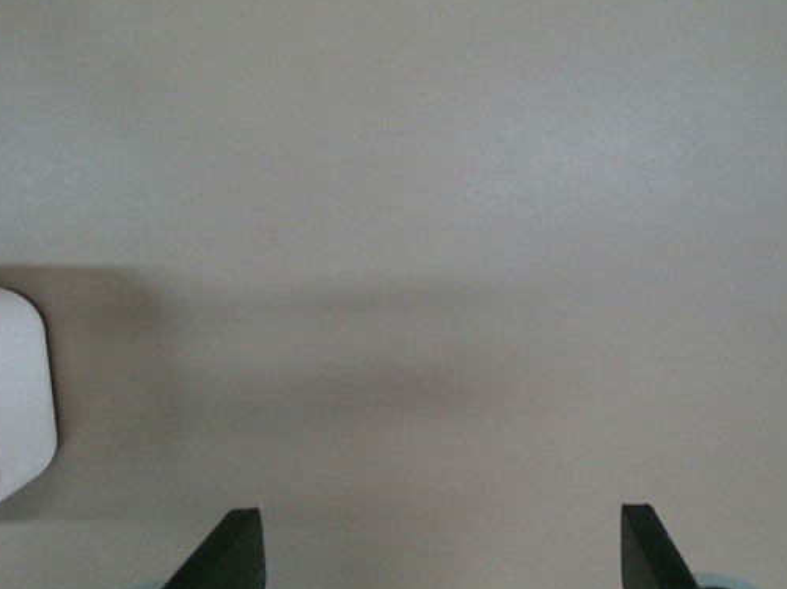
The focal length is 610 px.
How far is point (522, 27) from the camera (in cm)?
55.4
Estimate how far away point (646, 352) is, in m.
0.593
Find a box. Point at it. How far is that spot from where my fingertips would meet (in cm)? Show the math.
Where the fingertips would meet: at (442, 517), depth ≈ 16.4 cm
Box: at (8, 406), depth ≈ 52.4 cm
Ahead = object depth − fingertip depth = 52.4 − 16.4 = 36.0 cm
Right of the fingertips ≈ -40.2 cm
Down from the fingertips ≈ 3.6 cm
Distance = √(ahead² + right² + down²) = √(36.0² + (-40.2)² + 3.6²) = 54.1 cm
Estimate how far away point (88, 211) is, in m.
0.583
